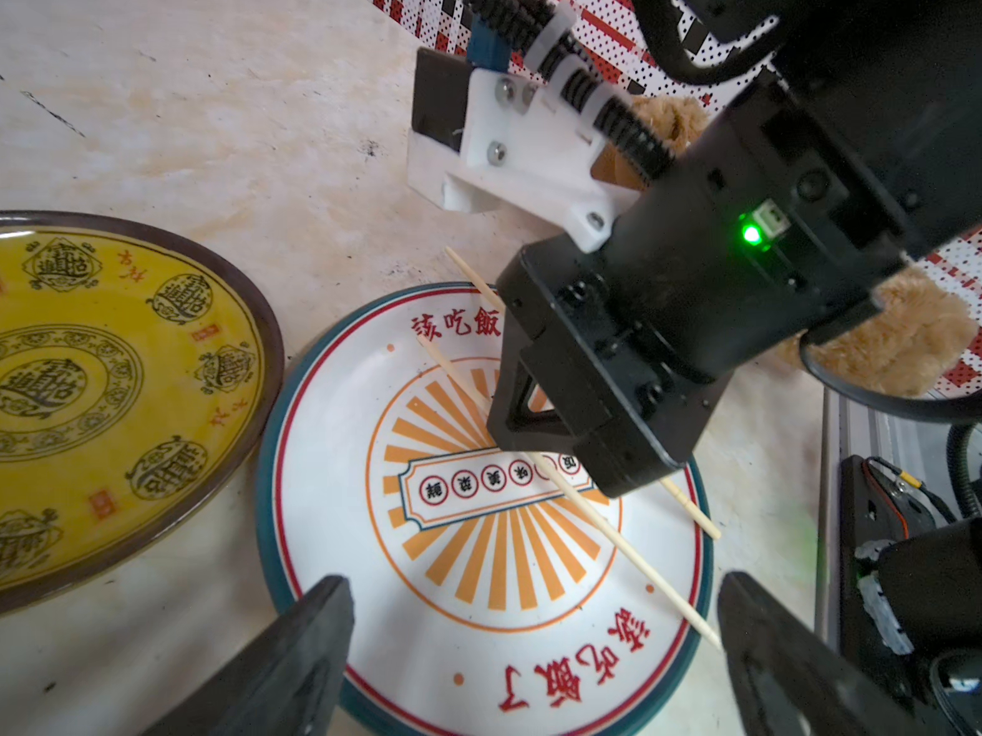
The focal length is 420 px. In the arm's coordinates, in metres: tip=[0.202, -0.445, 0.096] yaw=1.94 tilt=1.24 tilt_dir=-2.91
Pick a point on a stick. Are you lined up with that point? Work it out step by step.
Stick: pixel (586, 508)
Spot straight below the gripper: (454, 657)
Error right in the picture ~ 0.058 m
Error up in the picture ~ 0.060 m
Picture right, in the arm's axes = (cos(yaw), sin(yaw)) = (cos(1.94), sin(1.94)) = (-0.361, 0.933)
Picture up, in the arm's axes = (-sin(yaw), cos(yaw)) = (-0.933, -0.361)
Move = error right * picture right + error up * picture up = 0.058 * (-0.361, 0.933) + 0.060 * (-0.933, -0.361) = (-0.077, 0.032) m
Target = tip + move = (0.202, -0.445) + (-0.077, 0.032) = (0.125, -0.413) m
Distance to move = sqrt((-0.077)**2 + 0.032**2) = 0.083 m
Lined up (within 0.02 m)? 0.083 >= 0.02, so no
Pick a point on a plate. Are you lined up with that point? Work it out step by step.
Plate: pixel (104, 339)
Spot straight below the gripper: (454, 657)
Error right in the picture ~ -0.154 m
Error up in the picture ~ 0.092 m
Picture right, in the arm's axes = (cos(yaw), sin(yaw)) = (cos(1.94), sin(1.94)) = (-0.361, 0.933)
Picture up, in the arm's axes = (-sin(yaw), cos(yaw)) = (-0.933, -0.361)
Move = error right * picture right + error up * picture up = -0.154 * (-0.361, 0.933) + 0.092 * (-0.933, -0.361) = (-0.030, -0.177) m
Target = tip + move = (0.202, -0.445) + (-0.030, -0.177) = (0.172, -0.622) m
Distance to move = sqrt((-0.030)**2 + (-0.177)**2) = 0.180 m
Lined up (within 0.02 m)? 0.180 >= 0.02, so no
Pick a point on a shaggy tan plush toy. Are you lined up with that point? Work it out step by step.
Shaggy tan plush toy: pixel (894, 355)
Spot straight below the gripper: (454, 657)
Error right in the picture ~ 0.193 m
Error up in the picture ~ 0.121 m
Picture right, in the arm's axes = (cos(yaw), sin(yaw)) = (cos(1.94), sin(1.94)) = (-0.361, 0.933)
Picture up, in the arm's axes = (-sin(yaw), cos(yaw)) = (-0.933, -0.361)
Move = error right * picture right + error up * picture up = 0.193 * (-0.361, 0.933) + 0.121 * (-0.933, -0.361) = (-0.183, 0.136) m
Target = tip + move = (0.202, -0.445) + (-0.183, 0.136) = (0.019, -0.309) m
Distance to move = sqrt((-0.183)**2 + 0.136**2) = 0.228 m
Lined up (within 0.02 m)? 0.228 >= 0.02, so no
